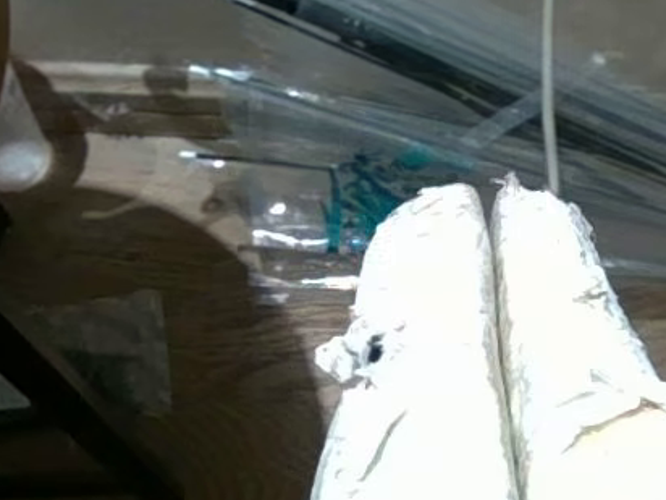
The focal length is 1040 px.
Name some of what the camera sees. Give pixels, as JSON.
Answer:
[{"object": "folded clear umbrella", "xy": [521, 101]}]

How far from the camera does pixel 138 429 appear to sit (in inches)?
30.45

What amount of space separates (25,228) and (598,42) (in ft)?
1.567

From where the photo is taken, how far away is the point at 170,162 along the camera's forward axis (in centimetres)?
88.8

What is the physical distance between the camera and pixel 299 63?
70.1 cm

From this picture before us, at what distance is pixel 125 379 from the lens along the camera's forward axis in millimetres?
795

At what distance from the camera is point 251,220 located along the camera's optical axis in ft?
2.703

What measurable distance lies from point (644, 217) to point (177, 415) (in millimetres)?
366

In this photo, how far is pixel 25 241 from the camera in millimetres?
862

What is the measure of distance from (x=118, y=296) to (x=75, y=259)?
0.053m

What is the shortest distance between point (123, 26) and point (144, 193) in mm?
143

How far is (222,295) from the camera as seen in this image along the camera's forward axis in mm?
820

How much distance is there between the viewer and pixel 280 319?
80.5cm

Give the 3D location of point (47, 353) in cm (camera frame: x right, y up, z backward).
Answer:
(-13.6, -5.0, -50.8)

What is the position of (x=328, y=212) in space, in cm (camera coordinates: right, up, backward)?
(-0.2, 2.6, -75.6)
